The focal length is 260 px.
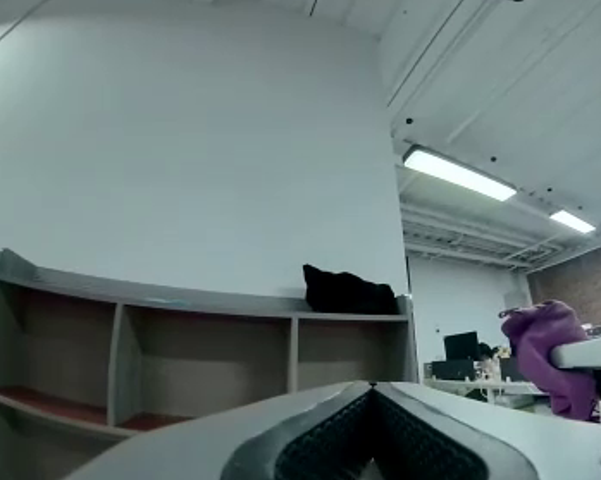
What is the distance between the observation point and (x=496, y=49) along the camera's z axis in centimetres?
116.3

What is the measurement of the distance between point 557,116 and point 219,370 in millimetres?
2791

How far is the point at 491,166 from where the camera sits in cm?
212.2

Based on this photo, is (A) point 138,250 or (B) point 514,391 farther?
(B) point 514,391

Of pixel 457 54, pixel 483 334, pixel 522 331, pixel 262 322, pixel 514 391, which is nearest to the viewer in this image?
pixel 522 331

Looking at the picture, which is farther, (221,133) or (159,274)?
(221,133)

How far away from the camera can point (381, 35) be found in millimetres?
1326

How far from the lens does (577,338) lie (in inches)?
6.00

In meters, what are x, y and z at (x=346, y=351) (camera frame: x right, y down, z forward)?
(0.105, 0.275, 0.596)

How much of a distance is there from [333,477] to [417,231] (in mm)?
3851

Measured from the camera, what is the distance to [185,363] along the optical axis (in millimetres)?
522

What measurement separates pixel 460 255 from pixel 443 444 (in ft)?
14.521

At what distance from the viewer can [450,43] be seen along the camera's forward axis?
1.249 meters

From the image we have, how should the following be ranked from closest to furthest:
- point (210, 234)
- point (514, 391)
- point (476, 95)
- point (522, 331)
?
point (522, 331) < point (210, 234) < point (476, 95) < point (514, 391)

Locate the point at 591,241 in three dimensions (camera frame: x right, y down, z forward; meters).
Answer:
(4.895, -0.028, 2.685)

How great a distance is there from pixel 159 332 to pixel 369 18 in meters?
1.797

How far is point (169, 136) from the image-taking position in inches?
29.27

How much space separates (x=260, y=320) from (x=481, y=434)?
0.497 metres

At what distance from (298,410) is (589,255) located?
5607 mm

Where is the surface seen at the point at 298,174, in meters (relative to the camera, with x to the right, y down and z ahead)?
(-0.009, -0.197, 0.785)

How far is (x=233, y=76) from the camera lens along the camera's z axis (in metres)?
0.907

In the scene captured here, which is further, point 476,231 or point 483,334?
point 483,334

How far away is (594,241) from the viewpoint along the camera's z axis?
8.573ft
